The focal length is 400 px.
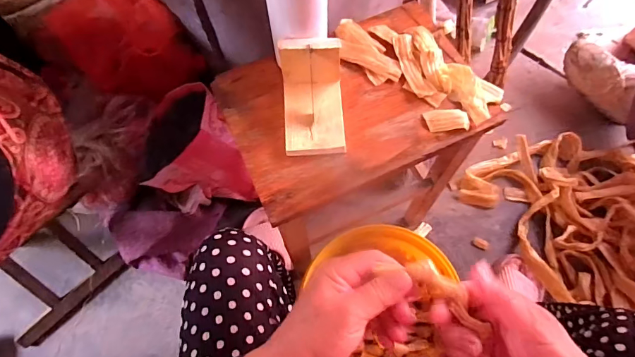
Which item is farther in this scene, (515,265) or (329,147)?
(515,265)

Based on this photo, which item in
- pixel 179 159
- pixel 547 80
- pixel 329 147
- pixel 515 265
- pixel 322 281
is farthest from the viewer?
pixel 547 80

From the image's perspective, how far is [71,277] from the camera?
891mm

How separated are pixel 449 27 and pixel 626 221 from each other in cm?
57.6

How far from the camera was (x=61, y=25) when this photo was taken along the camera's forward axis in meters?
0.853

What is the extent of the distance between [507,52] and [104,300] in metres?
1.015

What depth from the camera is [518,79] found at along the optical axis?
1.025 m

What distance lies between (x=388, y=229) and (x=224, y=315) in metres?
0.312

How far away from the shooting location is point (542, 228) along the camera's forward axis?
86.4cm

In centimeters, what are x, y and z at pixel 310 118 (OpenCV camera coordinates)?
(-0.9, -7.6, 51.5)

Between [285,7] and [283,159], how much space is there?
181 millimetres

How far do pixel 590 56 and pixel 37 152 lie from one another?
1.109m

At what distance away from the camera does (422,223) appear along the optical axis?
895 mm

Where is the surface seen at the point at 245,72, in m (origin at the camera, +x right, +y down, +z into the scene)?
(-0.103, -0.153, 0.581)

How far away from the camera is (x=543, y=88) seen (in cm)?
101.1

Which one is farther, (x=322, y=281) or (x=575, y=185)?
(x=575, y=185)

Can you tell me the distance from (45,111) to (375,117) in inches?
20.50

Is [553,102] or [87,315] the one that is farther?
[553,102]

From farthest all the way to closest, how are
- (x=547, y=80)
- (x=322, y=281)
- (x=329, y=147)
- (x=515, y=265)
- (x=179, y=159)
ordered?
(x=547, y=80)
(x=515, y=265)
(x=179, y=159)
(x=329, y=147)
(x=322, y=281)

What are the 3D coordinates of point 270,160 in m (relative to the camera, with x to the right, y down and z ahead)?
(-0.060, -0.023, 0.520)

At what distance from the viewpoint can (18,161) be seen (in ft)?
1.879

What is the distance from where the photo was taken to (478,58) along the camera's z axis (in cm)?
105.4

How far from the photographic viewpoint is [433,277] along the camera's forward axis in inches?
12.05
